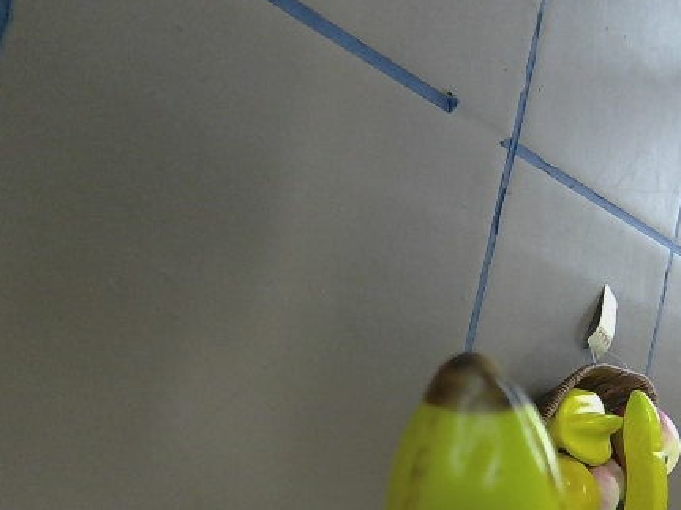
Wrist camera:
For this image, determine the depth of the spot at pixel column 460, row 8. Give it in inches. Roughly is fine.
21
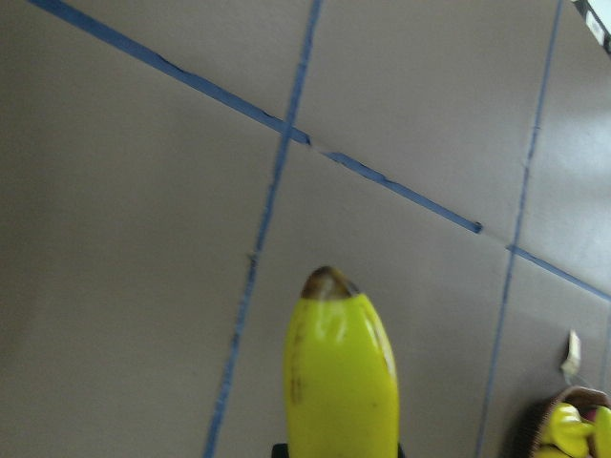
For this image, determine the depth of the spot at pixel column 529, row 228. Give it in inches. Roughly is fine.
27
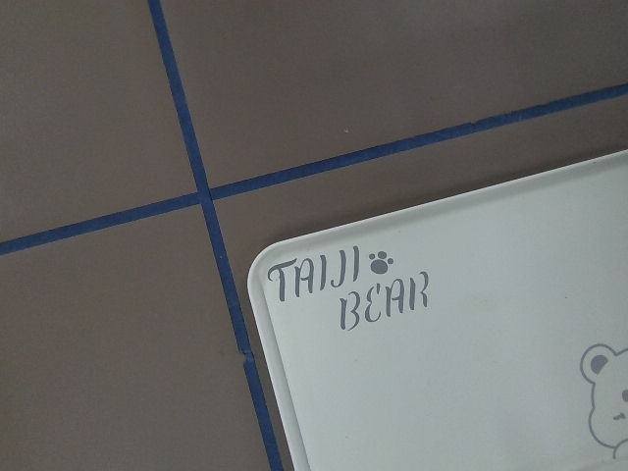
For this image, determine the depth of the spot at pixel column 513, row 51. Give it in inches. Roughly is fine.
15
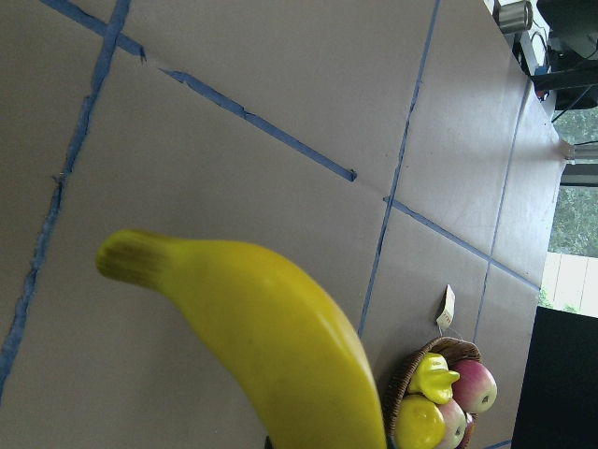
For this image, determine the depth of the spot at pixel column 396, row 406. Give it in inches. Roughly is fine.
23
